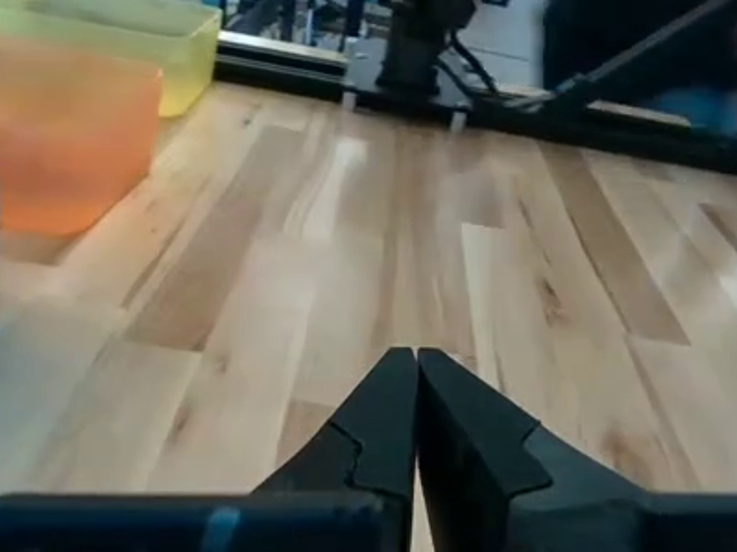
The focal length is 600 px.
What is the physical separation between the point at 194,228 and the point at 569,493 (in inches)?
13.14

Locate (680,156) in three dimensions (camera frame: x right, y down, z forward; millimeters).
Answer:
(314, -121, 598)

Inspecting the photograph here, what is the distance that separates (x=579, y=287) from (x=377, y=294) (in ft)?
0.444

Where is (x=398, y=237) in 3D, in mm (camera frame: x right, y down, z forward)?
(19, -25, 394)

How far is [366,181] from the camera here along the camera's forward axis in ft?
1.491

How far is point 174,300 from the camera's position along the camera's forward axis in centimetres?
30.6

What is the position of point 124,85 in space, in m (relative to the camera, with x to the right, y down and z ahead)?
(-0.165, -0.128, 0.402)

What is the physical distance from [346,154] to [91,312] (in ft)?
0.859

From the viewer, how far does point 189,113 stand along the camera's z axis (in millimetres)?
508

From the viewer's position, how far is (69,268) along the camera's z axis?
312mm

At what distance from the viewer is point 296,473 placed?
0.063 metres

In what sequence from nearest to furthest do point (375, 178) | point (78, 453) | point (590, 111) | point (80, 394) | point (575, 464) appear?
point (575, 464), point (78, 453), point (80, 394), point (375, 178), point (590, 111)

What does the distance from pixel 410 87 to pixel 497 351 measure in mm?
348

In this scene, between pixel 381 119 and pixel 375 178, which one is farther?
pixel 381 119

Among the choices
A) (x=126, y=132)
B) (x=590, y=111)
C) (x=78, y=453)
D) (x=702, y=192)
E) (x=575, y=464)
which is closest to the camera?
(x=575, y=464)

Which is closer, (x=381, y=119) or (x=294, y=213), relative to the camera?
(x=294, y=213)

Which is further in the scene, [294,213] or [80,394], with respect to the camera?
[294,213]

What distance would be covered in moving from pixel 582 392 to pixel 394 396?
242mm

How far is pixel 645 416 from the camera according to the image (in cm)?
29.0

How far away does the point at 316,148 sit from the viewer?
19.24 inches

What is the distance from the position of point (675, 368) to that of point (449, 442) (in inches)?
11.65

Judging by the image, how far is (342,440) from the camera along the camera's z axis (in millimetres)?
70

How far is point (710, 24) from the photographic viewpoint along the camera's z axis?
0.529 m
